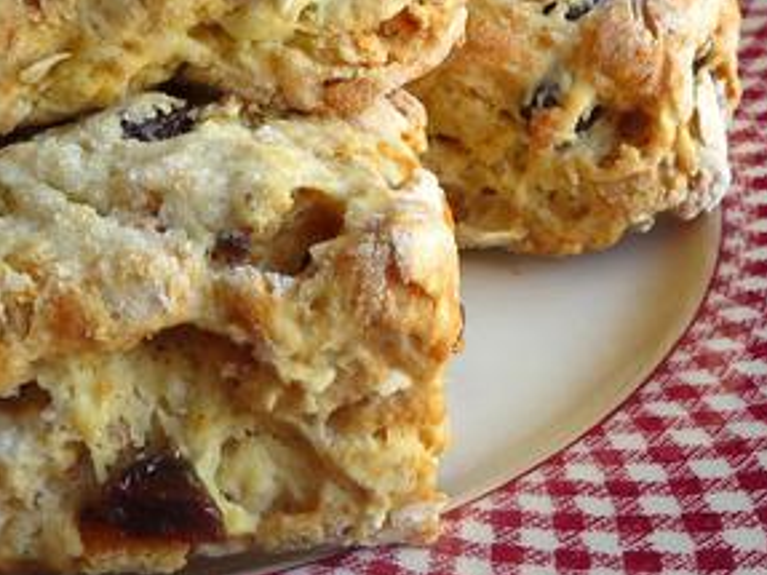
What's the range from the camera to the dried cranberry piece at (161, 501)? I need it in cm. 25 centimeters
